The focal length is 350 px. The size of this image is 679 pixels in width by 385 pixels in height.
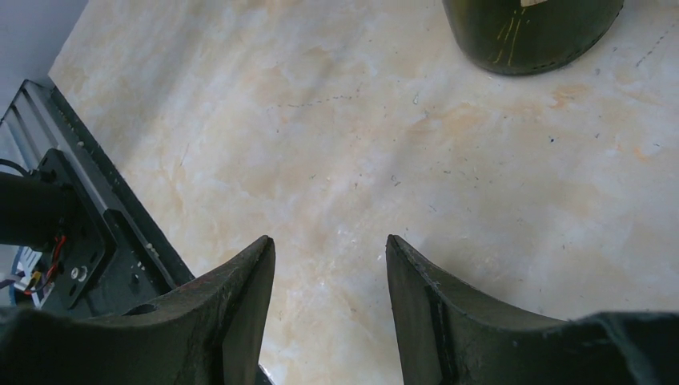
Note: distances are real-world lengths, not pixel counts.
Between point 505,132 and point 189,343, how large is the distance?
0.529 ft

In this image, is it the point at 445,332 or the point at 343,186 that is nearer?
the point at 445,332

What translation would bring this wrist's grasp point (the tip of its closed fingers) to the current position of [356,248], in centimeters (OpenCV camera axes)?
(1.3, 0.9, 4.2)

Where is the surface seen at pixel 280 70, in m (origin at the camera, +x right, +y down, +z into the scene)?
(-0.043, -0.091, 0.254)

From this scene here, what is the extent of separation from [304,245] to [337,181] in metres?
0.04

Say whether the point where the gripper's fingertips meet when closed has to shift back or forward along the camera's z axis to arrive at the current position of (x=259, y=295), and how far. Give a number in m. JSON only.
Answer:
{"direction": "back", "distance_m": 0.033}

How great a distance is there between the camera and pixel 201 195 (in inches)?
10.36

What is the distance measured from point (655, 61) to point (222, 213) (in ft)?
0.82

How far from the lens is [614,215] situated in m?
0.14

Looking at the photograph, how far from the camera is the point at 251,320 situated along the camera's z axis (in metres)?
0.11

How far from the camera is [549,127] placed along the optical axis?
158 mm

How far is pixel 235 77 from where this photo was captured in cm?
27.7

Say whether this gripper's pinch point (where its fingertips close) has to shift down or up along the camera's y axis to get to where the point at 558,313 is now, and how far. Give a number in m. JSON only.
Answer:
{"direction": "down", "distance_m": 0.028}

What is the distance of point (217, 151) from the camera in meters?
0.27

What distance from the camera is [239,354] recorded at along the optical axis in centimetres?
9.3

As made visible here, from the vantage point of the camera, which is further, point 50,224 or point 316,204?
point 50,224

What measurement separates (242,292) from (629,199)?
152mm

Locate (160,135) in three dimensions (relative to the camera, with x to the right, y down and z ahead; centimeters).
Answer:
(-16.1, -5.4, 30.9)

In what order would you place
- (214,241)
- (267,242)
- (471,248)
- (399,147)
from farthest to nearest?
(214,241) > (399,147) > (471,248) > (267,242)

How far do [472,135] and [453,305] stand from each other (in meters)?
0.12

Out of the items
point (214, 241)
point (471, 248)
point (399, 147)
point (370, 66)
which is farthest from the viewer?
point (214, 241)

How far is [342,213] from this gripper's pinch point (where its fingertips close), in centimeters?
5.2

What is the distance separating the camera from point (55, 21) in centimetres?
49.5

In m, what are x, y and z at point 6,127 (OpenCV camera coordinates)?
(-0.475, -0.095, 0.489)

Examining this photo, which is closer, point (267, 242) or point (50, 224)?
point (267, 242)

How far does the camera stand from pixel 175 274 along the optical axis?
0.26 m

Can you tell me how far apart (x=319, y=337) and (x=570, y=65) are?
0.18 meters
